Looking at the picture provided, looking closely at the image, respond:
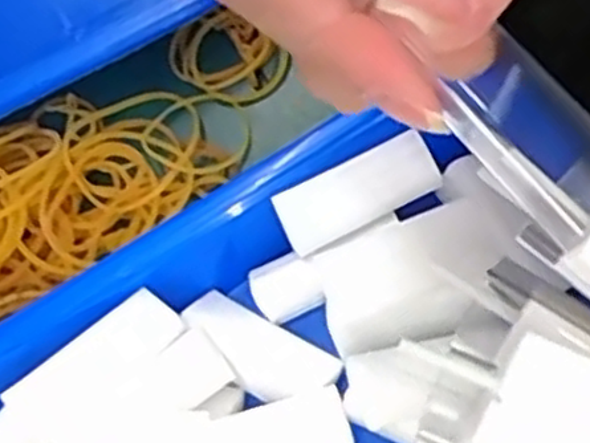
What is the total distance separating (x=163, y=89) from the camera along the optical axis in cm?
29.3

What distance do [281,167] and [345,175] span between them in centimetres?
1.8

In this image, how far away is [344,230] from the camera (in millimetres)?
238

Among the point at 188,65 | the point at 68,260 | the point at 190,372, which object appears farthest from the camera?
the point at 188,65

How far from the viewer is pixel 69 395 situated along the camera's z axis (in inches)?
9.20

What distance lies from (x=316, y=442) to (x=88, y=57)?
0.449 ft

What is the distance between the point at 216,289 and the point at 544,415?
5.47 inches

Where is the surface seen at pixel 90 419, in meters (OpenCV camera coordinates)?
(-0.053, 0.052, 0.234)

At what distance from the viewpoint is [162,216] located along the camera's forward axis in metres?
0.274

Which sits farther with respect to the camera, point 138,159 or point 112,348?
point 138,159

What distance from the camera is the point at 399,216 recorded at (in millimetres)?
235

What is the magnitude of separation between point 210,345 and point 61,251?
0.198ft

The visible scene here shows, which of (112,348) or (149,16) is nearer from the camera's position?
(112,348)

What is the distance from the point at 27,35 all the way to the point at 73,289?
0.353ft

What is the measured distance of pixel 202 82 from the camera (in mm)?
288

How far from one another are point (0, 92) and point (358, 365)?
5.49 inches

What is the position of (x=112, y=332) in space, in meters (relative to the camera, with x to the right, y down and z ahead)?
(-0.049, 0.029, 0.237)

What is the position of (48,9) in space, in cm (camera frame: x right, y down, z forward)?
(-8.5, -7.4, 30.5)

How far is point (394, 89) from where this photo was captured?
0.142 metres

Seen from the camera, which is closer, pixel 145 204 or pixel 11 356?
pixel 11 356

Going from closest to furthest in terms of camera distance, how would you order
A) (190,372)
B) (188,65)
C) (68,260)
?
(190,372) < (68,260) < (188,65)

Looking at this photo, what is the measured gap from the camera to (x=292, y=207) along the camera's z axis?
0.782 ft

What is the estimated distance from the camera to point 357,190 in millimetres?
239
